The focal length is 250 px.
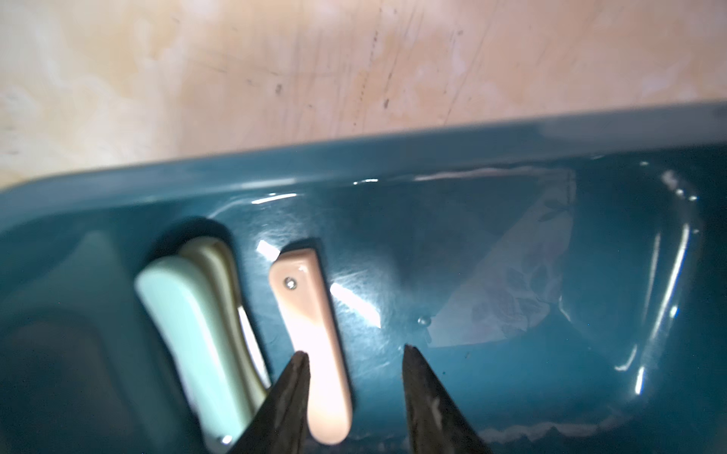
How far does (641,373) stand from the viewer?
0.414 ft

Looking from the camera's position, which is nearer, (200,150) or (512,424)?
(200,150)

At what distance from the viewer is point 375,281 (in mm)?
117

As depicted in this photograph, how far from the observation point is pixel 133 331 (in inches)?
3.69

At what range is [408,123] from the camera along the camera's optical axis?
100mm

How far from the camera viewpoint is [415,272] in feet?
0.381

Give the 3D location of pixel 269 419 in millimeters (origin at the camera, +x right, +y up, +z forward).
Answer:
(-22, -46, 64)

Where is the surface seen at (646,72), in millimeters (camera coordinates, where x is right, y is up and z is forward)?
(107, 52, 94)

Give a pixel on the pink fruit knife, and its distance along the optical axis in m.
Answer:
(315, 334), 0.111 m

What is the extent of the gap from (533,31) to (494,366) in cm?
13.9

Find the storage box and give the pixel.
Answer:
(590,149)

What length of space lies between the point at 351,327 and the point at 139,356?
0.084m

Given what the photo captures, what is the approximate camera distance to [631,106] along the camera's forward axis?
9.7cm

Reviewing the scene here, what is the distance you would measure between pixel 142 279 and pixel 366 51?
0.111 metres

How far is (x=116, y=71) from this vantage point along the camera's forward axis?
95 mm

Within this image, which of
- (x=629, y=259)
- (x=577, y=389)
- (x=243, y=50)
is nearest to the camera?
(x=243, y=50)

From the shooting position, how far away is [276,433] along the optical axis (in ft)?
0.197

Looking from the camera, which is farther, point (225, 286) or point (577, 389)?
point (577, 389)

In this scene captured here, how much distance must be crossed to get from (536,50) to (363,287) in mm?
110
